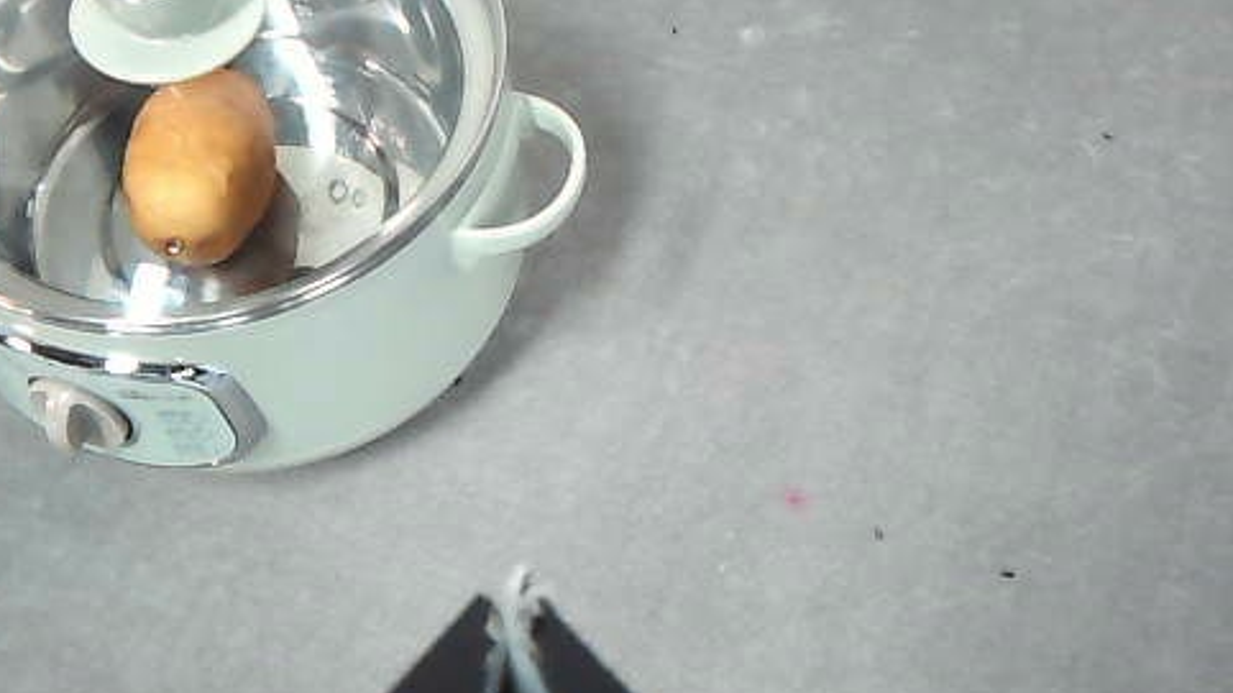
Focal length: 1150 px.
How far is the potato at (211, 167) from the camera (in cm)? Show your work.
True size ≈ 6.4 cm
Endpoints: (121, 186), (277, 155)
Size in pixels = √((277 − 121)² + (186 − 155)²) = 159 px
Depth = focal length × true size / size in pixels = 1150 × 6.4 / 159 = 46.3 cm
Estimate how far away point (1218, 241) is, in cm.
54.9
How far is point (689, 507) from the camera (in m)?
0.497
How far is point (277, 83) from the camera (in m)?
0.522
